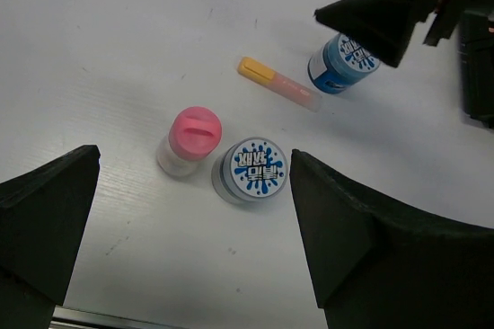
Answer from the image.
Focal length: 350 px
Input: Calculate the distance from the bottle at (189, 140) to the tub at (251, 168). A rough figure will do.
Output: About 0.09 m
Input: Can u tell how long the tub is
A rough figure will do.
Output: About 0.09 m
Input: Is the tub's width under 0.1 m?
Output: Yes
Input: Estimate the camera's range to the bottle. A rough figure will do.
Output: About 0.29 m
